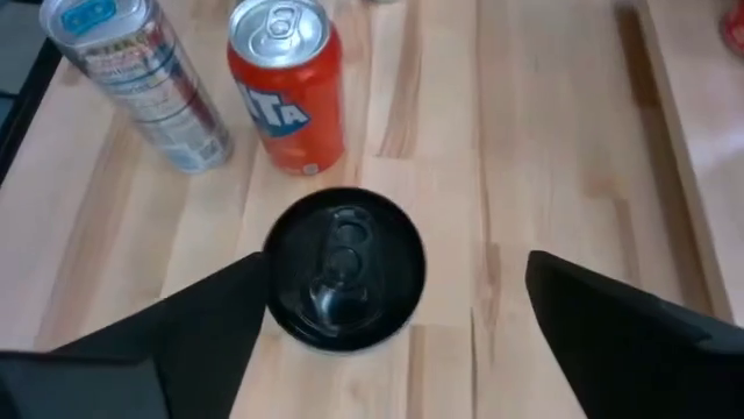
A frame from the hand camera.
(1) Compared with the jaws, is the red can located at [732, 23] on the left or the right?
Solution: right
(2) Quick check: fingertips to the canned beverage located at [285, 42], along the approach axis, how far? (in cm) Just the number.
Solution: 11.5
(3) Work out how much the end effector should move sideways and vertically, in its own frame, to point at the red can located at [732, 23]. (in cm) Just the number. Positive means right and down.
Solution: [28.8, -8.8]
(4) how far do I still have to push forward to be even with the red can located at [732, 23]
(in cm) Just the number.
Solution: 24.6
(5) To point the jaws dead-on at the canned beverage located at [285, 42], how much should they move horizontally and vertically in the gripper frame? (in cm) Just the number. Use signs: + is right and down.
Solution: [-5.4, -6.7]
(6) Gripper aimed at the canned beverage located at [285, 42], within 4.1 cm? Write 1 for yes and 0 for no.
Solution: 0
